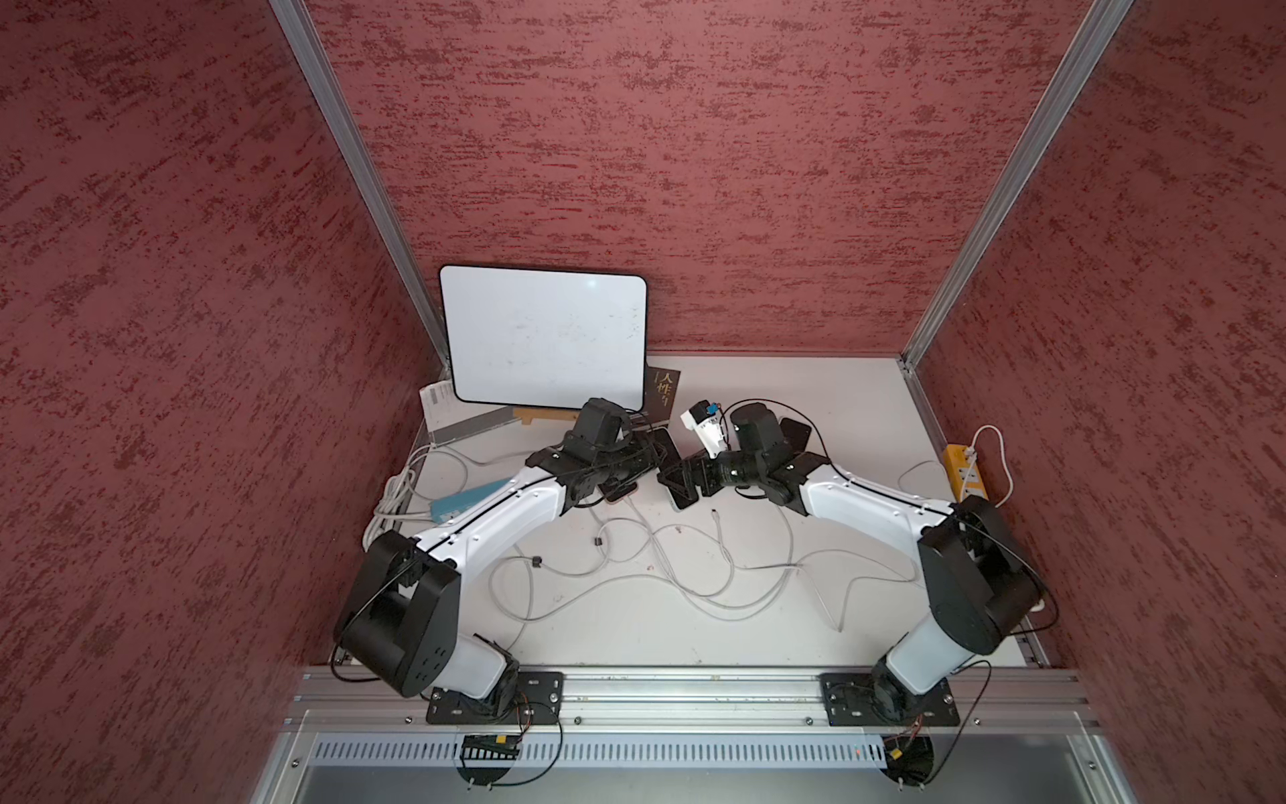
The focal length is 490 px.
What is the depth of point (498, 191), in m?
0.94
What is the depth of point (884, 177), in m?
0.92
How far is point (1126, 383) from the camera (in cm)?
70.3
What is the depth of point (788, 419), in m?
1.11
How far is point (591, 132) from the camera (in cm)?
85.3
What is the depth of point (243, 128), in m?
0.66
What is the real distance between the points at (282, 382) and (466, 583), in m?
0.50
